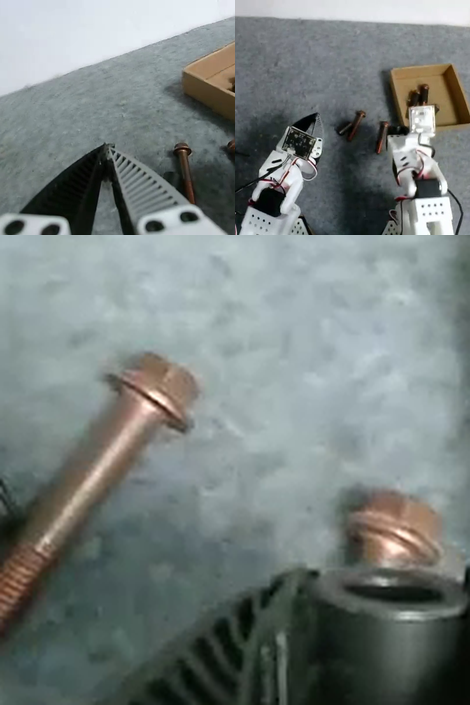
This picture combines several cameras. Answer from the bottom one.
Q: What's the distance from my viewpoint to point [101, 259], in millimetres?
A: 249 millimetres
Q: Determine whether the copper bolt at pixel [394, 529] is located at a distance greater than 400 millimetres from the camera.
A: nope
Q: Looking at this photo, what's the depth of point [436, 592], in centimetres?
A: 11.9 centimetres
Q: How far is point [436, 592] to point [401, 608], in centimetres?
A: 1.0 centimetres
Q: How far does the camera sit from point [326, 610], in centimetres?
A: 11.3 centimetres
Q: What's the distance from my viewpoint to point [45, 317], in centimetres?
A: 24.4 centimetres
